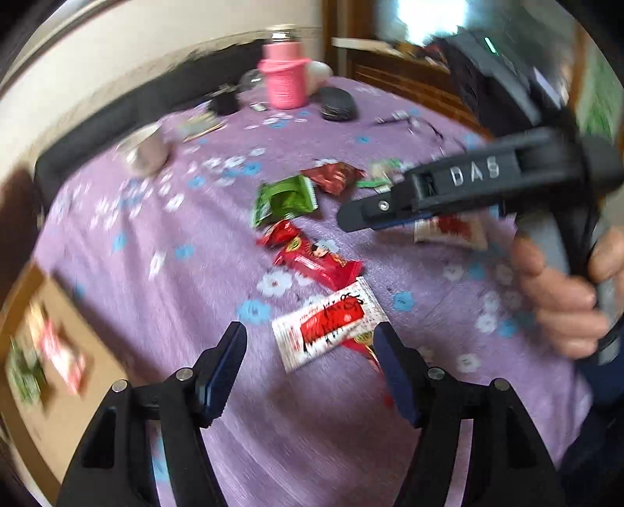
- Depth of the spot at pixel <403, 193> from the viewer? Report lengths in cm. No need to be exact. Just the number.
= 11
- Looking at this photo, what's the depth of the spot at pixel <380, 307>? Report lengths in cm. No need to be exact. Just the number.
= 17
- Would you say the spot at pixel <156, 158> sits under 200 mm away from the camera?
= No
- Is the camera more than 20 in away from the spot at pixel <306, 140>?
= No
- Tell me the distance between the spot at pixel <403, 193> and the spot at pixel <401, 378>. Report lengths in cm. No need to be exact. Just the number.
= 9
